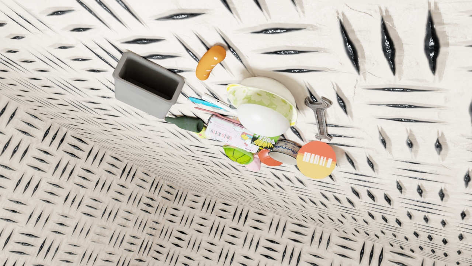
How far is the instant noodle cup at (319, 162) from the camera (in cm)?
113.9
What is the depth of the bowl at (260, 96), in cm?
87.3
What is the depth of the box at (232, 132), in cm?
120.1
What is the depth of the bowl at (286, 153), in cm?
121.0
